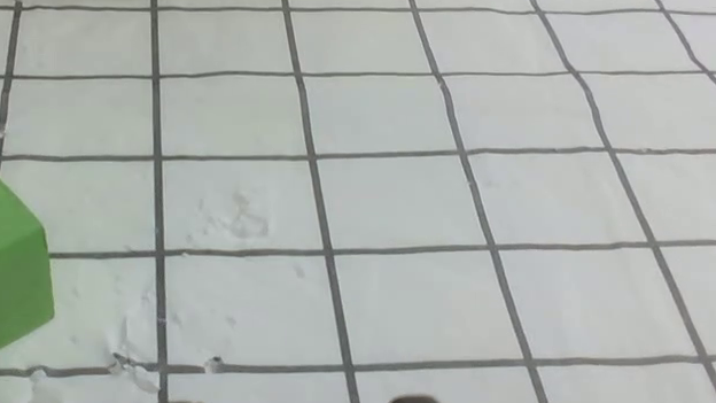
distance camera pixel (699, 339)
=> 29.2 centimeters
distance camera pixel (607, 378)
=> 27.7 centimeters
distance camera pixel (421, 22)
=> 38.6 centimeters
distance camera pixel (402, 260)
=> 29.6 centimeters
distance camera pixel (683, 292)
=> 30.4 centimeters
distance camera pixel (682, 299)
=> 30.2 centimeters
